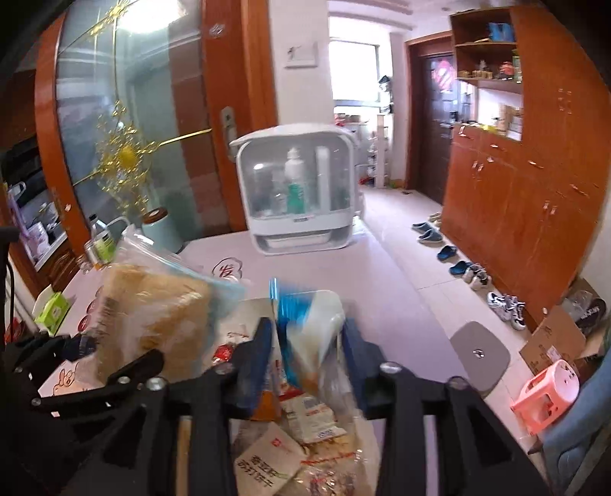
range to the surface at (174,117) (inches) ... 19.1
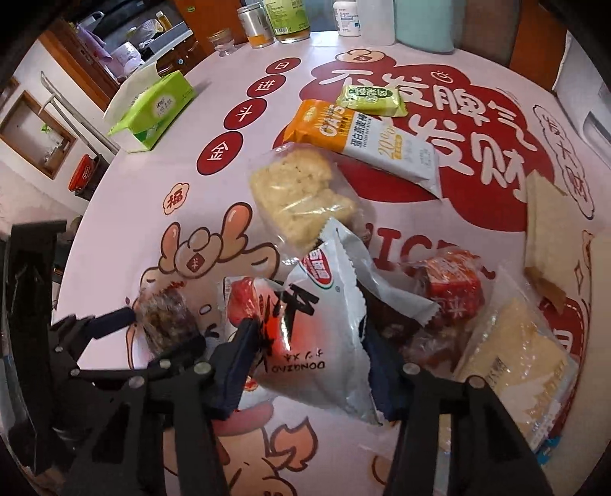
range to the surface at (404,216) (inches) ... 6.0
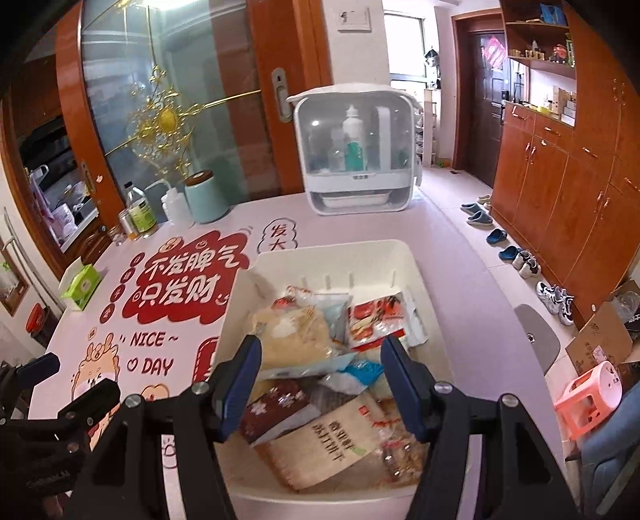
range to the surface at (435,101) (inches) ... 83.7
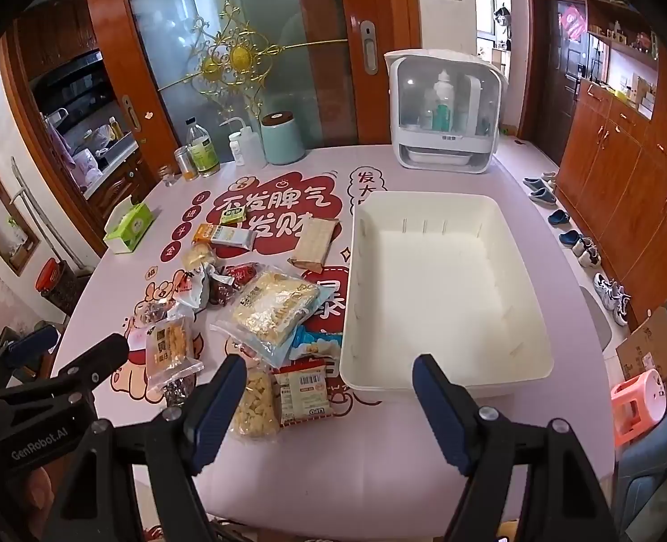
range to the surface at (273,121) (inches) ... 24.3
